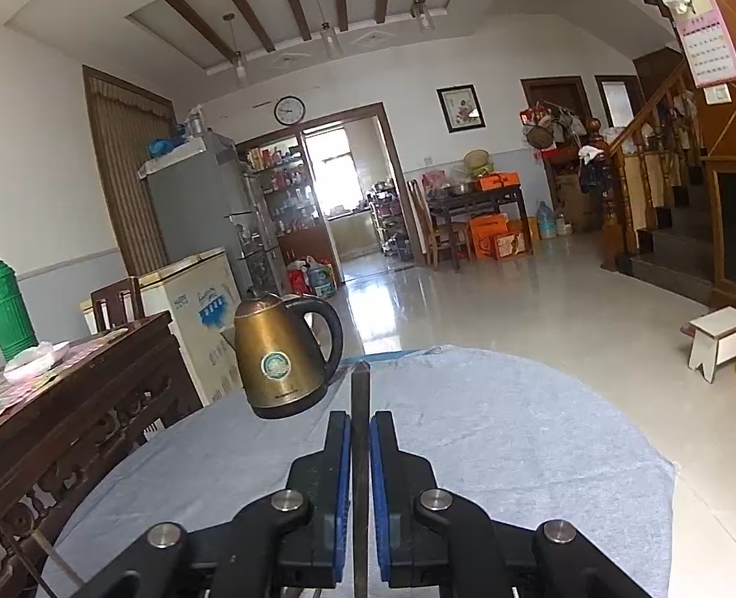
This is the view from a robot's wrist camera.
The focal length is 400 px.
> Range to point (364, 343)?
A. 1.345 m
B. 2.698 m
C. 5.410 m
B. 2.698 m
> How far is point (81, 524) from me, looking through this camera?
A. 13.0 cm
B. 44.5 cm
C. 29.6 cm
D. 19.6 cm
B. 44.5 cm
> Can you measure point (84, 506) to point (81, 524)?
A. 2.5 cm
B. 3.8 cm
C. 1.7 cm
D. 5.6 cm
D. 5.6 cm
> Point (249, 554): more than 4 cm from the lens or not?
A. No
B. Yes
B. Yes
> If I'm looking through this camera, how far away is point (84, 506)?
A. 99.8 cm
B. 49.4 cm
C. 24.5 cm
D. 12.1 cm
B. 49.4 cm
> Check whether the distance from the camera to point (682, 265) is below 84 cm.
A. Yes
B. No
B. No
